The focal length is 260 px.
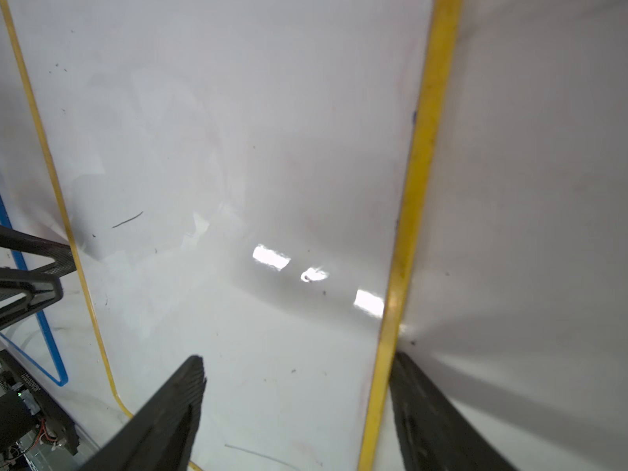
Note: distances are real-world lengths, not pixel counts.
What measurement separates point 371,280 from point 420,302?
0.056ft

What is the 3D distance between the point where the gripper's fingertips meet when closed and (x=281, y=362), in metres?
0.034

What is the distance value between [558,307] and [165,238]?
150 mm

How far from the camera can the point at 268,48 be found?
78 millimetres

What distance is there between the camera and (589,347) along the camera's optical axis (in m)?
0.077

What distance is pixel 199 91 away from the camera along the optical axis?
93 millimetres

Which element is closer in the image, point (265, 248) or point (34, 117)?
point (265, 248)

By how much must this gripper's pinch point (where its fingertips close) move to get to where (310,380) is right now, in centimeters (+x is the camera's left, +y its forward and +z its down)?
(-0.4, 2.8, 1.5)

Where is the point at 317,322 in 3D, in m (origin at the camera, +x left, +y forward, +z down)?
(-0.001, 0.111, 0.034)

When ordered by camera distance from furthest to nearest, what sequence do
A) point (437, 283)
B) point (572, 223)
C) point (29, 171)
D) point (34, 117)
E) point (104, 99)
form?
1. point (29, 171)
2. point (34, 117)
3. point (104, 99)
4. point (437, 283)
5. point (572, 223)

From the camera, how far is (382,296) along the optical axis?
9.6 cm

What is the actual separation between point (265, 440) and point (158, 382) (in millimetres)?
88

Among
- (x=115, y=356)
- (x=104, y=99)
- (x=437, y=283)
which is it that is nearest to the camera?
(x=437, y=283)

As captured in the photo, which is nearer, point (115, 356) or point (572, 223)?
point (572, 223)

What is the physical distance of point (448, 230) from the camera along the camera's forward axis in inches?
3.12

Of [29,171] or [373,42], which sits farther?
[29,171]

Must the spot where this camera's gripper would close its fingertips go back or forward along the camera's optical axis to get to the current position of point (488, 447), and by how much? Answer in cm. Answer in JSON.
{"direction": "back", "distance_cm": 3.5}

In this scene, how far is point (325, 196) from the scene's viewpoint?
0.294 feet

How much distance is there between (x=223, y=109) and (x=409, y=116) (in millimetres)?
62

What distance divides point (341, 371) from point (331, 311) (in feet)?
0.091

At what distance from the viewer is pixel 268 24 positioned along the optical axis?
0.076 m

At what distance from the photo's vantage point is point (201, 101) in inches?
3.70

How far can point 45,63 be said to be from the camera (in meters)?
0.123

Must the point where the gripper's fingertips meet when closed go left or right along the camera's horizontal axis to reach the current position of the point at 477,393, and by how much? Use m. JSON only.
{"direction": "right", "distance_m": 0.061}

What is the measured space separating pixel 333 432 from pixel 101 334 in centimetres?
18.8

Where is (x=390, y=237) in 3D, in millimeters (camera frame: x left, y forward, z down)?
(-24, 87, 0)

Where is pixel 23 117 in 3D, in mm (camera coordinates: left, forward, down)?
(178, 147, -67)
